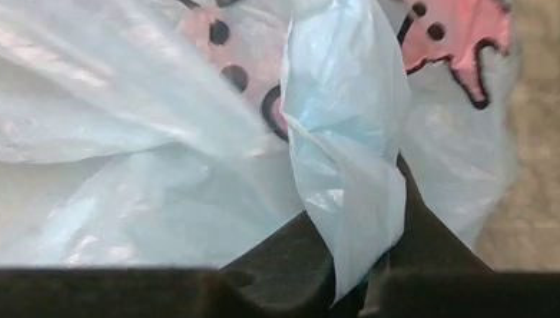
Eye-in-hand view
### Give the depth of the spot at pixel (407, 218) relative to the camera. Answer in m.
Around 0.100m

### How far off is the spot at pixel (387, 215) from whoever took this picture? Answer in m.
Around 0.099m

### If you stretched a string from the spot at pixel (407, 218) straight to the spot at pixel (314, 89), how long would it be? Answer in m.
Around 0.029m

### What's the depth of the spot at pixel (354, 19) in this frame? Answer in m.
Around 0.086m

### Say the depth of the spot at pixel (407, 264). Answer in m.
Around 0.081m

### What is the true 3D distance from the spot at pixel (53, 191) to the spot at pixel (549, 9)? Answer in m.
Around 0.202m

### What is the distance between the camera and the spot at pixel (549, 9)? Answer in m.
Around 0.251m

